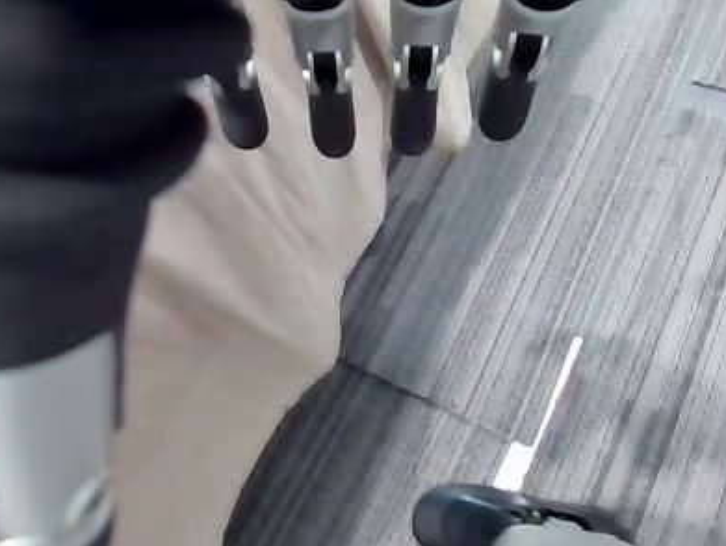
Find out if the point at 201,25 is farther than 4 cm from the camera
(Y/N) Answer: Y
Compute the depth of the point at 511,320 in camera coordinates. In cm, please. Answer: approximately 62.8 cm
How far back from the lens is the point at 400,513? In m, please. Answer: approximately 0.583 m
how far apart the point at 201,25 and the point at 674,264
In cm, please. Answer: approximately 64.3 cm
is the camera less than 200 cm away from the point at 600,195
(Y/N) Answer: Y
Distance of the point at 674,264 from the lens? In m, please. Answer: approximately 0.600 m
